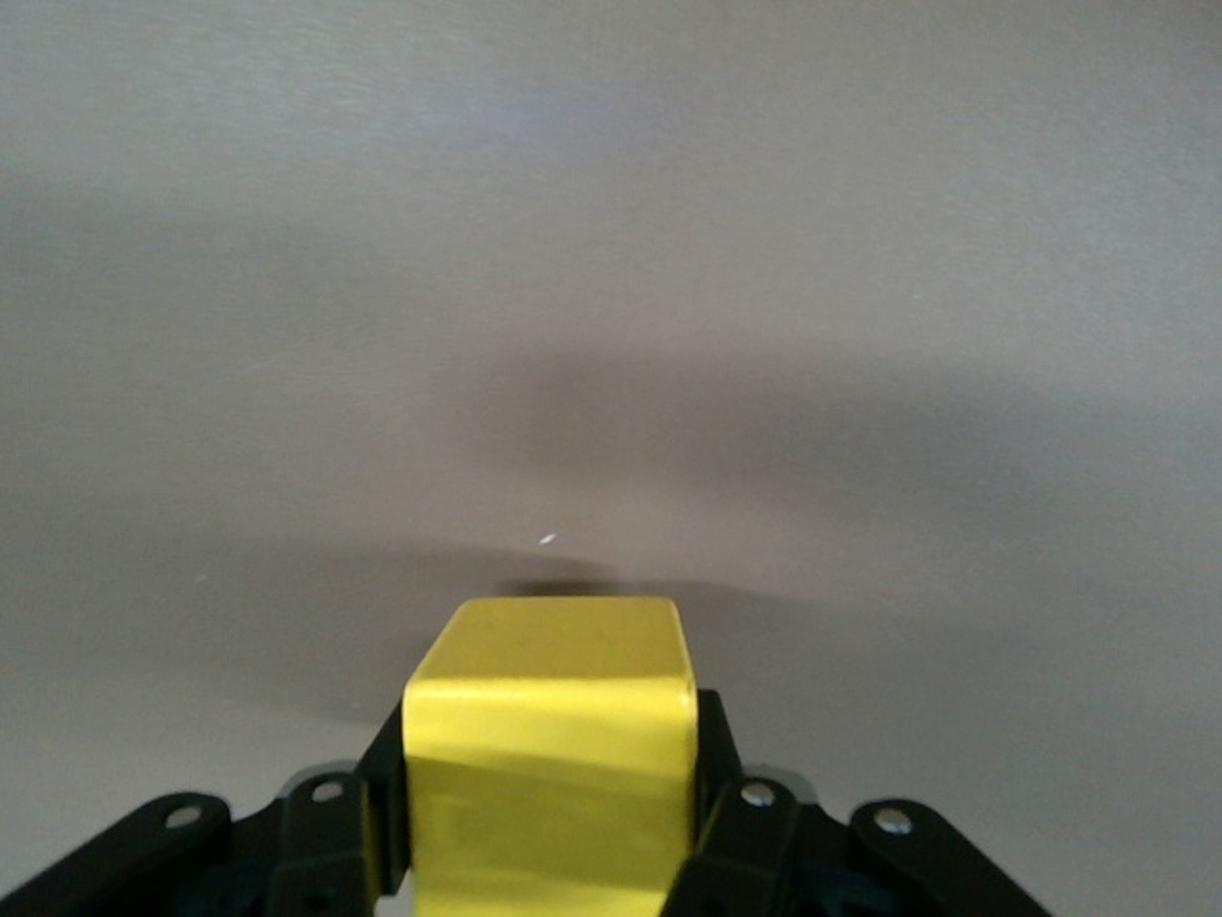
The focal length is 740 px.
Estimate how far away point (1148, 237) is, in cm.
16.5
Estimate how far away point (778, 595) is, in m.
0.19
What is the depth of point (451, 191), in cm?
16.1
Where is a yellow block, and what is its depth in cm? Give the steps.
Position in the image: (548, 707)
Edges: (407, 757), (694, 757)
Span in the image = 694 − 407 = 287 px
True span ≈ 4.7 cm
Distance from the camera = focal length × true span ÷ span in the image = 740 × 4.7 ÷ 287 = 12.1 cm
